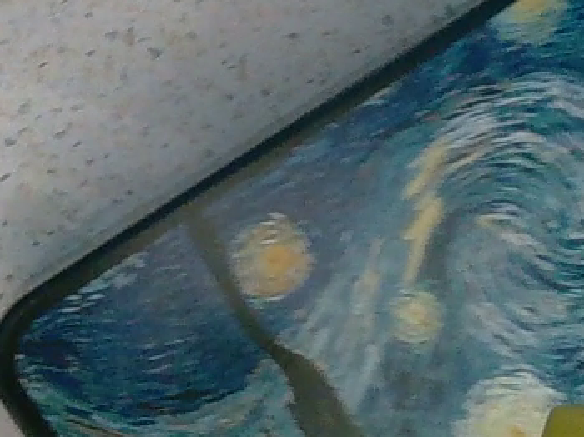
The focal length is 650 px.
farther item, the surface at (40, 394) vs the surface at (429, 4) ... The surface at (429, 4).
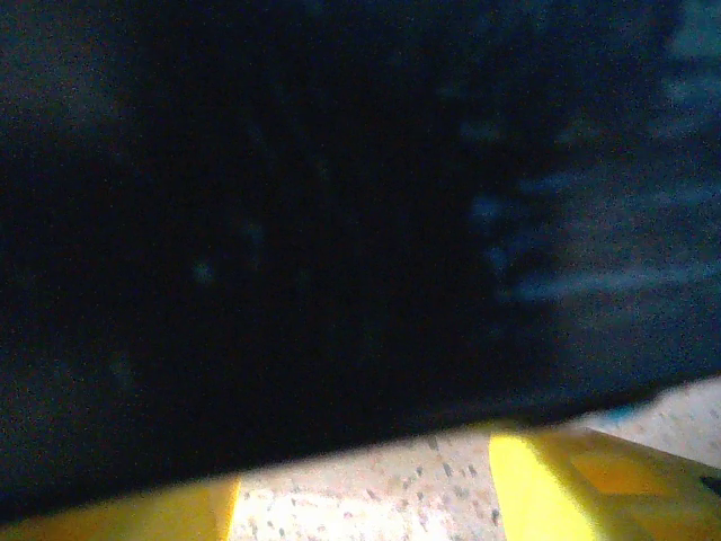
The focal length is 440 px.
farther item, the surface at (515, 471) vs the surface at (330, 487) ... The surface at (330, 487).
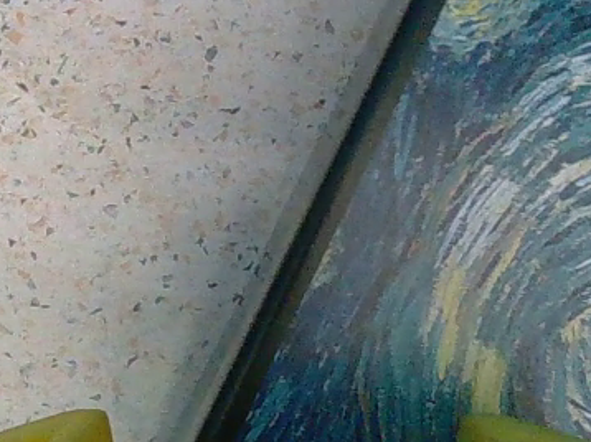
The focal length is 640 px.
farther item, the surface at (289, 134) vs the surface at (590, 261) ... The surface at (289, 134).
